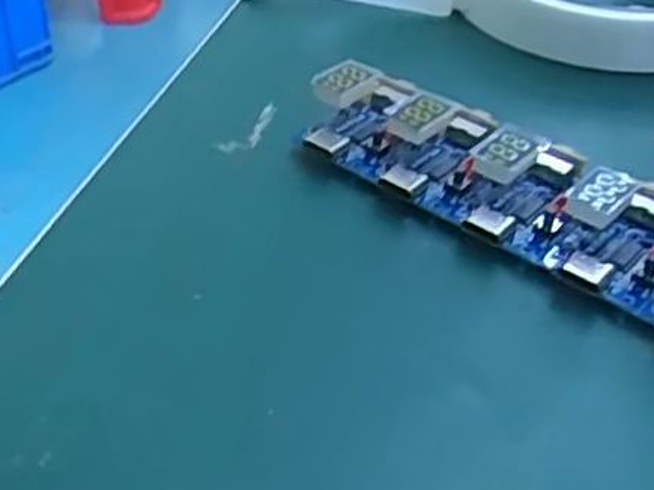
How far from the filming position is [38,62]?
1.536m

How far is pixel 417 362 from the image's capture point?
0.246m

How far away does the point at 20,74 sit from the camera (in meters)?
1.502

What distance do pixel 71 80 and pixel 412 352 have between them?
1.453 m

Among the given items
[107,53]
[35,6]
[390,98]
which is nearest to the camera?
[390,98]

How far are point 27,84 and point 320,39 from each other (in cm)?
134.0

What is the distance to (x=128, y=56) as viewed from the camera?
163.6 centimetres

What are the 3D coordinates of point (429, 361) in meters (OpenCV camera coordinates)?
(0.026, 0.030, 0.242)

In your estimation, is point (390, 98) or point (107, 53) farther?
point (107, 53)

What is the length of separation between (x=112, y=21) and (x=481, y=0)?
1.502 meters

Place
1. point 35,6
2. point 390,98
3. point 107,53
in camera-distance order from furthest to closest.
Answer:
point 107,53, point 35,6, point 390,98

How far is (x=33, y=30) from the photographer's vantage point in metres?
1.529

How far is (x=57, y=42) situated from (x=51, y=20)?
39mm

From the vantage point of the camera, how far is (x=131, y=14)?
1662 millimetres

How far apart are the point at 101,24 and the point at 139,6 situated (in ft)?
0.243

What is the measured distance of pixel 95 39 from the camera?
1.636m

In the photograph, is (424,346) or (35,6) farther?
(35,6)

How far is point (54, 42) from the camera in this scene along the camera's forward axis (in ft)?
5.129

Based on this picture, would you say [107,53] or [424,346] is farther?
[107,53]

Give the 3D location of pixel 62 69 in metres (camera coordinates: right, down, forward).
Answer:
(-0.449, -0.297, 1.566)

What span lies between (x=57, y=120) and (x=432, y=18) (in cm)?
132.1

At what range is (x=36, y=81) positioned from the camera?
1523mm

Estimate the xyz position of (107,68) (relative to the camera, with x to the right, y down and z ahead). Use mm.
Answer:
(-386, -311, 1628)
